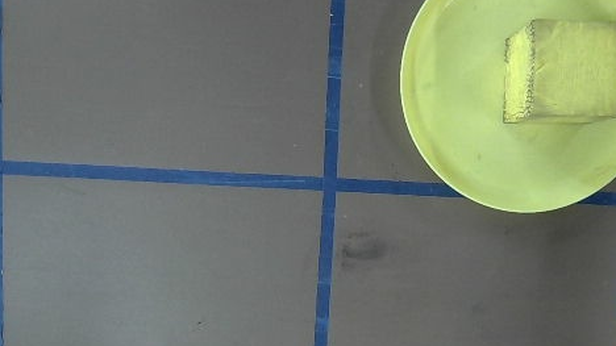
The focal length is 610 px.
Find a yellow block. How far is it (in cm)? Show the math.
Pixel: (569, 70)
Endpoints: (564, 20), (564, 123)
Apparent size = 123 − 20 = 103 px
Actual size ≈ 6.4 cm
Depth = focal length × actual size / apparent size = 610 × 6.4 / 103 = 37.9 cm
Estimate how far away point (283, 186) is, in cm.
45.0
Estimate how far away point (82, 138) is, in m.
0.441
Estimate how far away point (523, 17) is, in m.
0.437
